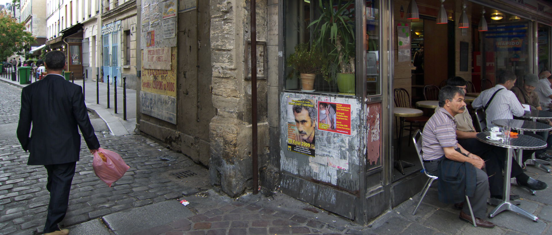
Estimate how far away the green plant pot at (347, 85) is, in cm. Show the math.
Edges: (345, 72), (345, 94)
Physical span: about 21.5 cm
Span in pixels = 94 - 72 = 22 px
Focal length: about 390 px
Depth = focal length * physical span / span in pixels = 390 * 21.5 / 22 = 381.1 cm
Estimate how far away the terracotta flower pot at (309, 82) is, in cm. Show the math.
Edges: (308, 73), (308, 90)
Physical span: about 18.9 cm
Span in pixels = 90 - 73 = 17 px
Depth = focal length * physical span / span in pixels = 390 * 18.9 / 17 = 433.6 cm
